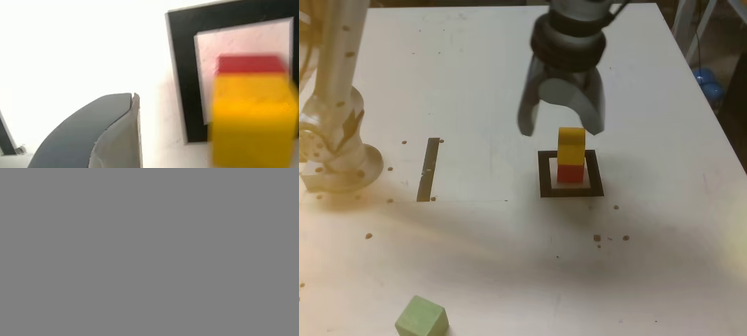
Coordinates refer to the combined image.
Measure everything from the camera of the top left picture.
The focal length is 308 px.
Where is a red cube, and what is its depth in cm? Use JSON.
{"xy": [250, 64], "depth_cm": 19.4}
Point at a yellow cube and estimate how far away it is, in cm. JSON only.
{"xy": [255, 121], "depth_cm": 14.4}
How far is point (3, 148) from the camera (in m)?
0.309
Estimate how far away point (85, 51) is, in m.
0.239
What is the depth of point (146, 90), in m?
0.243
